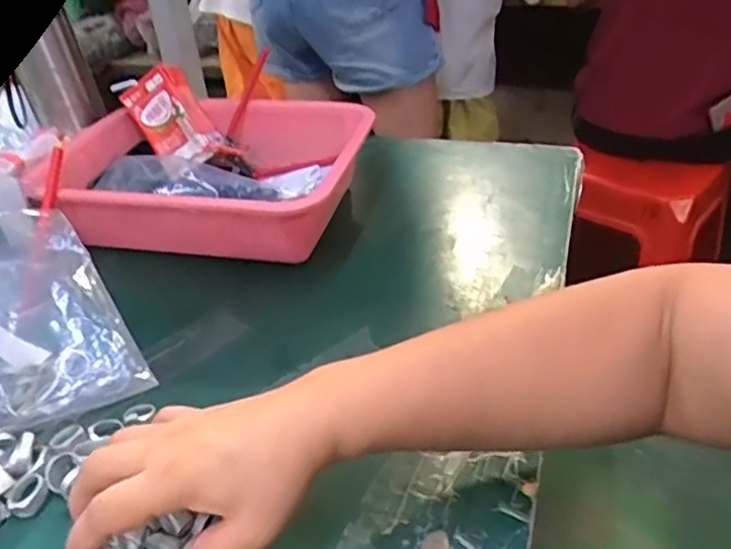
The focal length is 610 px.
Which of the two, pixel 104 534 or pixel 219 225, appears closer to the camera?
pixel 104 534

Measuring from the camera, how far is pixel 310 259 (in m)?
0.548

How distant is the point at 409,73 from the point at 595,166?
42.9 cm

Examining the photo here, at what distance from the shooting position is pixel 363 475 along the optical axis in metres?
0.378

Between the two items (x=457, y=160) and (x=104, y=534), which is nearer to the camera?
(x=104, y=534)

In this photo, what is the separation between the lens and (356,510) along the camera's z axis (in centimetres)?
35.9

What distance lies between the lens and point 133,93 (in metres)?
0.646

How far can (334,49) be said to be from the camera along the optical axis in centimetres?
105.5

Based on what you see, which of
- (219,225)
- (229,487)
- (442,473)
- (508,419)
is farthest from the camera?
(219,225)

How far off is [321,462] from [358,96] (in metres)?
0.950

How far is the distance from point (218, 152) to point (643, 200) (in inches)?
31.45

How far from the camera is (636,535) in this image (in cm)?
106.3

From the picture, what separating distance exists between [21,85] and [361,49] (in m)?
0.550

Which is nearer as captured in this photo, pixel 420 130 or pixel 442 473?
pixel 442 473

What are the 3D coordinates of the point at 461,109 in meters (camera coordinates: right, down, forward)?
(0.197, -0.338, 1.264)

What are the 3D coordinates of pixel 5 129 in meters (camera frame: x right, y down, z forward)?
(-0.404, -0.163, 0.690)

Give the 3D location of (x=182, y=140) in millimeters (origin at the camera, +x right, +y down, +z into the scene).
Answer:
(-194, -142, 653)

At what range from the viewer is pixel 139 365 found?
0.451 m

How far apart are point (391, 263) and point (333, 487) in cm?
26.3

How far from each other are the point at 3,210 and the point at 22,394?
0.189 meters

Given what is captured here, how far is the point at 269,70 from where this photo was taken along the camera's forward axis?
3.909 feet

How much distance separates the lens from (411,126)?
1167mm

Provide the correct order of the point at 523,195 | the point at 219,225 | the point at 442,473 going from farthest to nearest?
the point at 523,195, the point at 219,225, the point at 442,473
